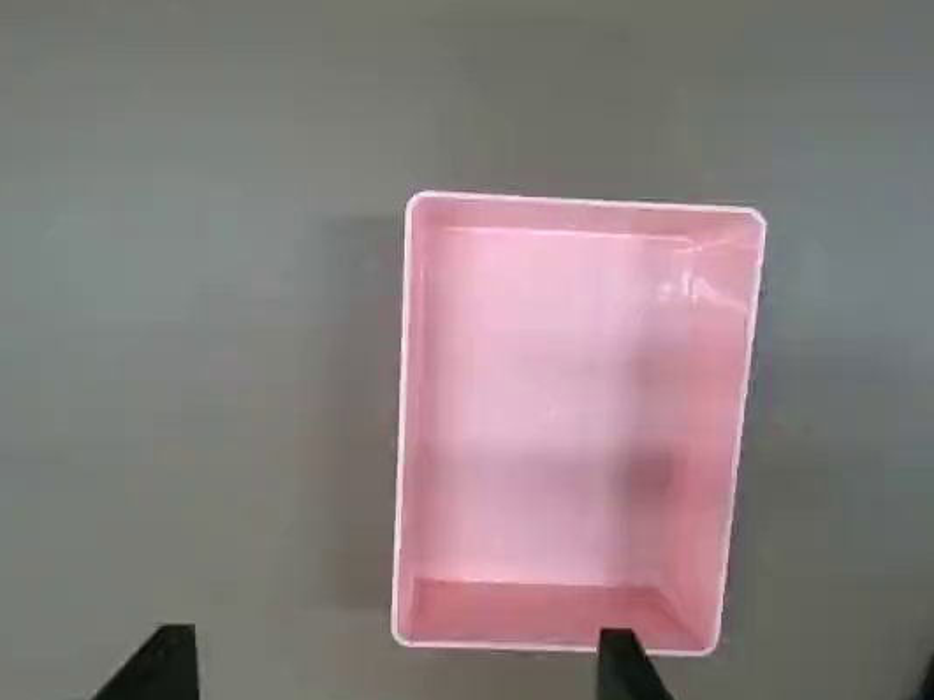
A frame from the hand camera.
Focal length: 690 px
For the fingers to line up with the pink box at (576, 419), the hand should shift 4.6 inches to the right.
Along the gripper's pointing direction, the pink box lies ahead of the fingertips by 16.6 inches.
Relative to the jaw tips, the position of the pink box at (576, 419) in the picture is higher.
